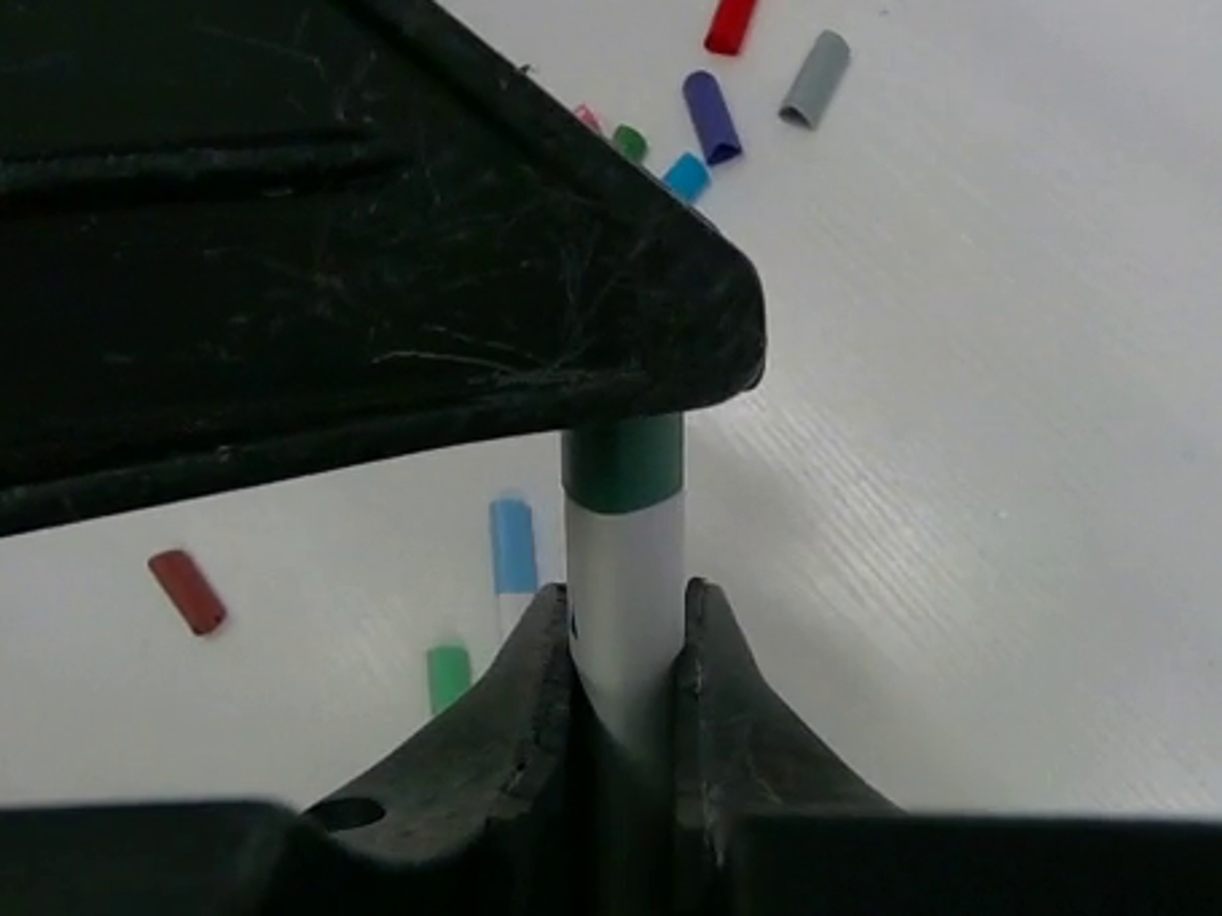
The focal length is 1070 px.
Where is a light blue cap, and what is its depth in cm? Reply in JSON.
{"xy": [514, 519], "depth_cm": 33.3}
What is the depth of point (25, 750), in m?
0.359
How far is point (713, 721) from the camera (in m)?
0.095
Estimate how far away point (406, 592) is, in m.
0.341
